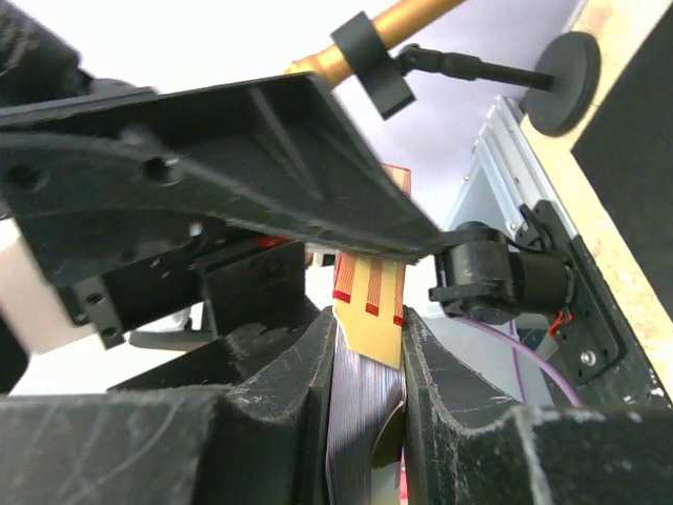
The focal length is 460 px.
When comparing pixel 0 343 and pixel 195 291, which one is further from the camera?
pixel 195 291

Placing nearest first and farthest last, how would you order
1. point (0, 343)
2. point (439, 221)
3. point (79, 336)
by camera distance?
point (0, 343)
point (79, 336)
point (439, 221)

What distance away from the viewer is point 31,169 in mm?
127

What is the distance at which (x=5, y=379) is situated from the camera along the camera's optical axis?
18.3 cm

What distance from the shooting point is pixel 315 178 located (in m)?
0.142

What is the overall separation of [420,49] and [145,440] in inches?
19.02

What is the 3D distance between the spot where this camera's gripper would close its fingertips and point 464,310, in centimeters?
28.5

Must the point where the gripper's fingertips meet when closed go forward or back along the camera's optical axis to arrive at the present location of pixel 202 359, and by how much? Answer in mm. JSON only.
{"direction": "forward", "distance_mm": 60}

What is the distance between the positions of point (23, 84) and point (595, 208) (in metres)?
0.447

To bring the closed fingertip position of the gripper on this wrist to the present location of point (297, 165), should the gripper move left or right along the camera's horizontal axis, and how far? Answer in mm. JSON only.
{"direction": "left", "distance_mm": 23}

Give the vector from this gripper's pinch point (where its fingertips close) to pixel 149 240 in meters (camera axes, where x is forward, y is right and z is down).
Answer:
(0.022, -0.078, -0.032)

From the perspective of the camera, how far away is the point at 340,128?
0.156 m

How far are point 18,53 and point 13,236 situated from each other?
7.0 centimetres

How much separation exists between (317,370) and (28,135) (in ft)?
0.323

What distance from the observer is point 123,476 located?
0.036 meters

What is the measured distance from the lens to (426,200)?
762 mm

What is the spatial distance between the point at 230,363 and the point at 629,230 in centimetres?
36.1

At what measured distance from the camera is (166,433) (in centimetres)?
3.9

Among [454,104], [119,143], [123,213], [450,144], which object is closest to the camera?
[119,143]

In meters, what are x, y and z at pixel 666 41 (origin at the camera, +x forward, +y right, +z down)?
(0.358, 0.276, -0.177)

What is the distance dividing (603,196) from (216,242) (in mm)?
380

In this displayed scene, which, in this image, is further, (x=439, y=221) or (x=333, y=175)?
(x=439, y=221)

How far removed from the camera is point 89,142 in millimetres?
126

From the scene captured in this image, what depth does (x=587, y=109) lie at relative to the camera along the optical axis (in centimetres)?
44.8

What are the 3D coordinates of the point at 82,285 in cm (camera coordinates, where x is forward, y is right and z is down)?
(17.9, -9.5, 1.2)

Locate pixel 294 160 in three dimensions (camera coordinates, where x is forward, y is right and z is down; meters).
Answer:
(0.144, -0.012, -0.028)

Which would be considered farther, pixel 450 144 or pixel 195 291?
pixel 450 144
